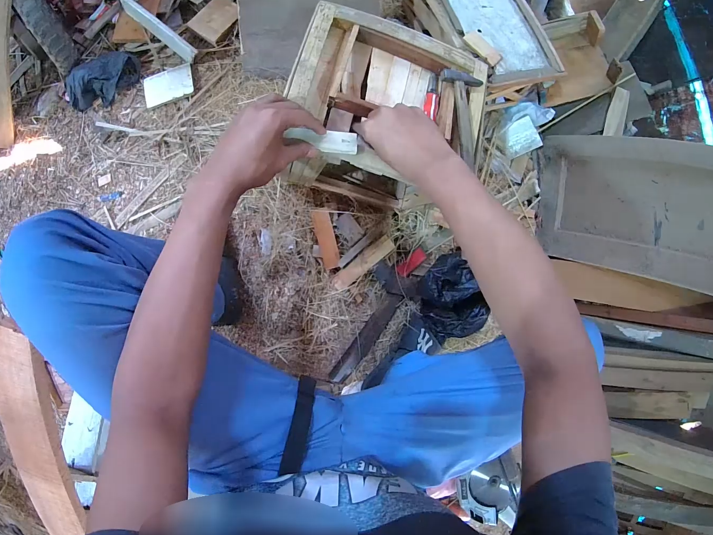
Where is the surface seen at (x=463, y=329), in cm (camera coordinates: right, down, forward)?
(23.2, 13.2, 67.3)

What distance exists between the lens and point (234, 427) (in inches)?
13.28

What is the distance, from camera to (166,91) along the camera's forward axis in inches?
22.60

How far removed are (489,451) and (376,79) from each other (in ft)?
1.871

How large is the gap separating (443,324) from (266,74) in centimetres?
67.4

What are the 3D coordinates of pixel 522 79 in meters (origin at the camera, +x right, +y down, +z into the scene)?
(0.326, -0.354, 0.491)

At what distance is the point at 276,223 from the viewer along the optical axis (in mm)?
650

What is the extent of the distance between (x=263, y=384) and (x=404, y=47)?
0.517m

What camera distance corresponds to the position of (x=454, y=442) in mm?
393

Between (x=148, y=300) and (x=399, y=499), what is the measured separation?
0.951 ft

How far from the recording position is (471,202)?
308 mm

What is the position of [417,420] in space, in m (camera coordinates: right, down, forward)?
(0.083, 0.199, 0.391)

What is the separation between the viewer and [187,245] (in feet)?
0.875

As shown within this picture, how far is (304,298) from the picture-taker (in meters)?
0.685

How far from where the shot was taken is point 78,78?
437 millimetres

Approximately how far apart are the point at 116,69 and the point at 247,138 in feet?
1.907

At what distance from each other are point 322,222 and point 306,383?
0.333 m

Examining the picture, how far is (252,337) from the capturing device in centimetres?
66.9
